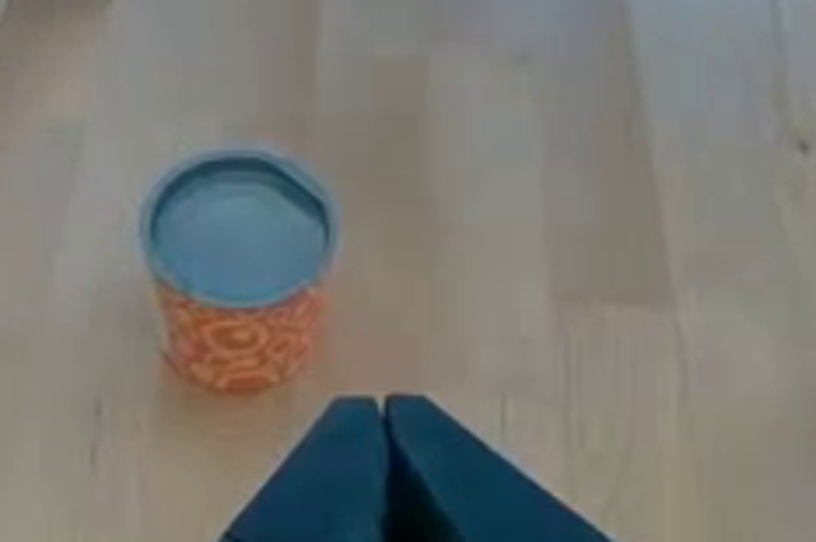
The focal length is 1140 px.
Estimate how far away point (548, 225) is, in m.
0.45
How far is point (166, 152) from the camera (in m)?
0.47
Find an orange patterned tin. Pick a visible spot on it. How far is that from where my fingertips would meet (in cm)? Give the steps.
Where the fingertips would meet: at (374, 445), depth ≈ 11.0 cm
Orange patterned tin: at (239, 267), depth ≈ 37.5 cm
Forward = object depth − fingertip depth = 37.5 − 11.0 = 26.5 cm
Right of the fingertips ≈ -2.0 cm
Down from the fingertips ≈ -1.3 cm
Straight-line distance = √(forward² + right² + down²) = √(26.5² + (-2.0)² + (-1.3)²) = 26.6 cm
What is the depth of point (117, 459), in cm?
39.1
